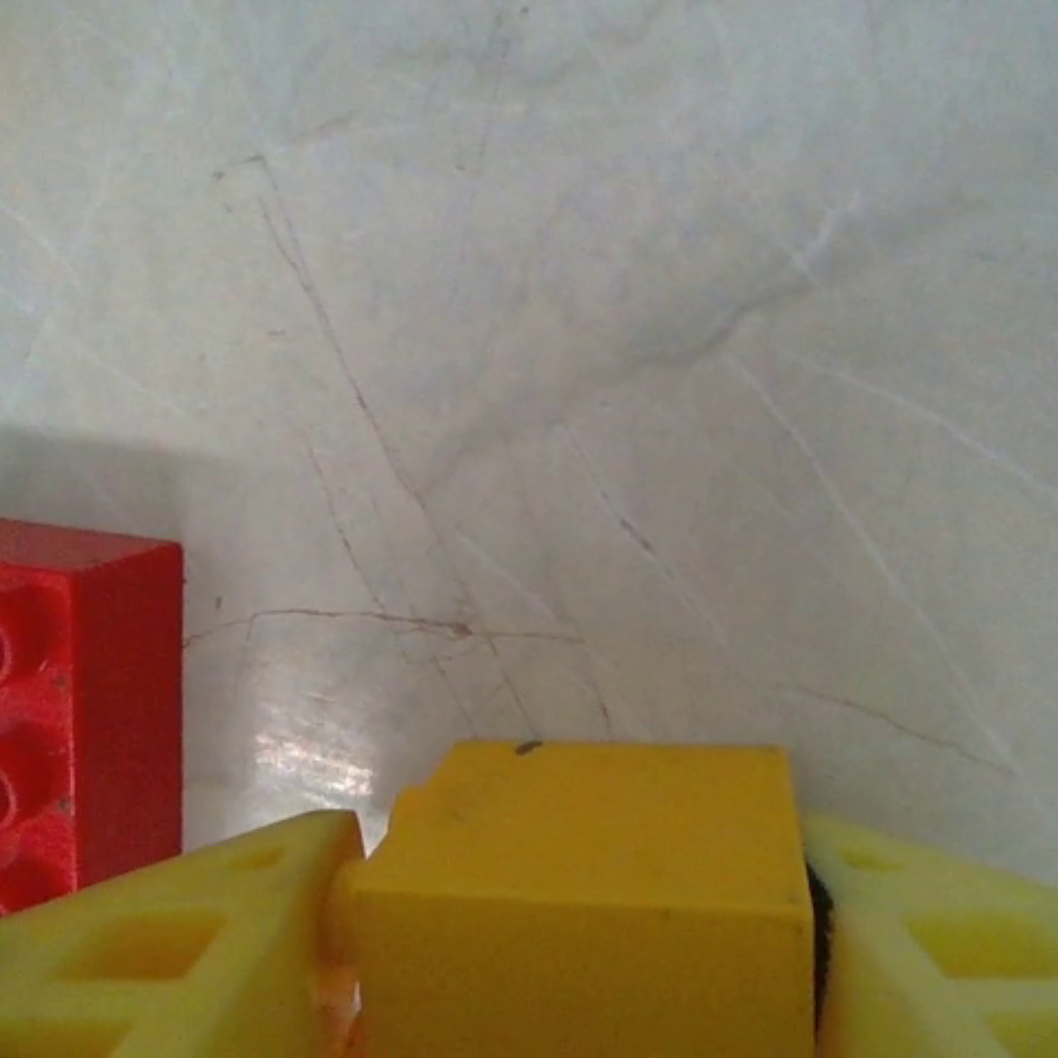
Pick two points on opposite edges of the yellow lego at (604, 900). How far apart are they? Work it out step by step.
Actual span ≈ 3.6 cm
Endpoints: (351, 900), (810, 900)
Apparent span = 810 − 351 = 459 px
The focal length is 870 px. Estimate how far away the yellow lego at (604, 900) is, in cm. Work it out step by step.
Distance from the camera = focal length × actual span ÷ apparent span = 870 × 3.6 ÷ 459 = 6.8 cm
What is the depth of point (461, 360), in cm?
9.7
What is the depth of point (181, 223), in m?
0.10
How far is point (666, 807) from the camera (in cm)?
8.2
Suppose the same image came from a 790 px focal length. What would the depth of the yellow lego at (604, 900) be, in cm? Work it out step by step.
Distance from the camera = focal length × actual span ÷ apparent span = 790 × 3.6 ÷ 459 = 6.2 cm
